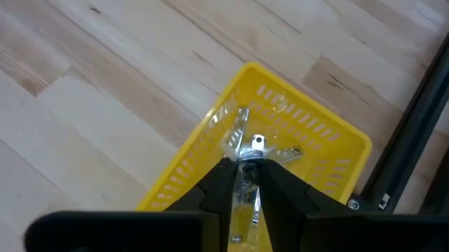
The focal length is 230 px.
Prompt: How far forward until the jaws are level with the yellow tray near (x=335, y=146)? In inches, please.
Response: The yellow tray is 3 inches ahead.

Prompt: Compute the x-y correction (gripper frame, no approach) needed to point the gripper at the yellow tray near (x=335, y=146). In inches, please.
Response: It's 3 inches right and 1 inch down in the gripper's frame.

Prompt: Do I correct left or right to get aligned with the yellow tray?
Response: Looks like right.

